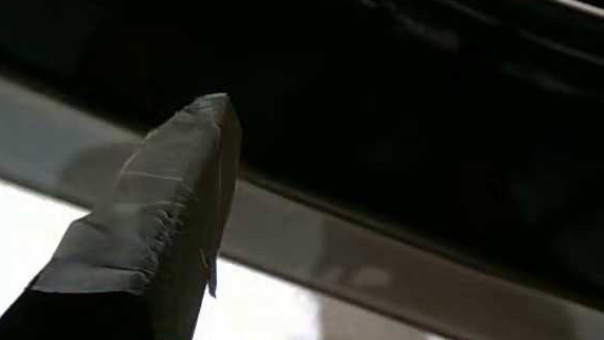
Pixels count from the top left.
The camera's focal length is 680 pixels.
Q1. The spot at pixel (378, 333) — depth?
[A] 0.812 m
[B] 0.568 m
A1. B

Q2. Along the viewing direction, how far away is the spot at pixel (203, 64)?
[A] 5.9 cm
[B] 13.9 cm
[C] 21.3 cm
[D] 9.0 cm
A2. C

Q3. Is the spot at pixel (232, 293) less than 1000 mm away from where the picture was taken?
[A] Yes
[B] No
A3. A

